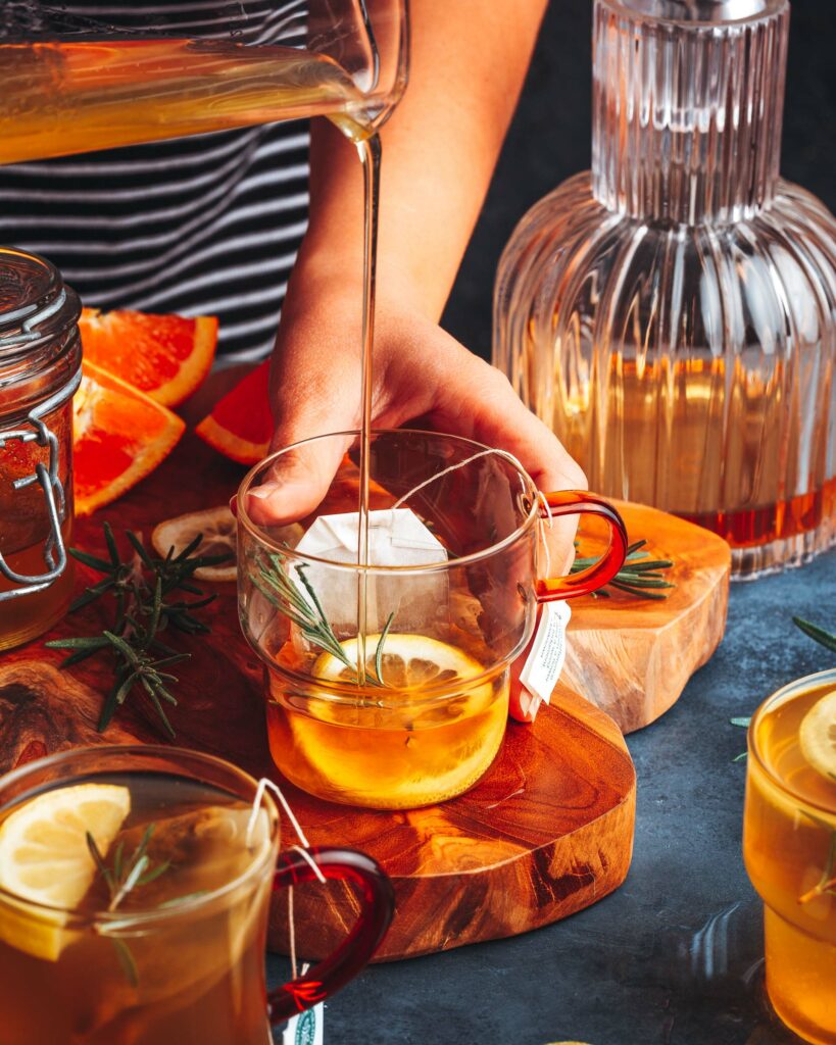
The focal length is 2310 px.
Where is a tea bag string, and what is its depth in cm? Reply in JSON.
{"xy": [297, 847], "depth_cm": 54.7}
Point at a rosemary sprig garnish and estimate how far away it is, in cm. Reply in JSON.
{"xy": [140, 618], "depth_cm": 76.4}
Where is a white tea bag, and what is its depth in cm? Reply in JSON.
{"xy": [383, 552], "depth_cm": 70.4}
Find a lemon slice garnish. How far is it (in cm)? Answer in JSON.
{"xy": [402, 661], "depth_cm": 67.4}
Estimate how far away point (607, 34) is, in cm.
84.2
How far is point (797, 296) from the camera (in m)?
0.843
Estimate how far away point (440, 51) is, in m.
0.930
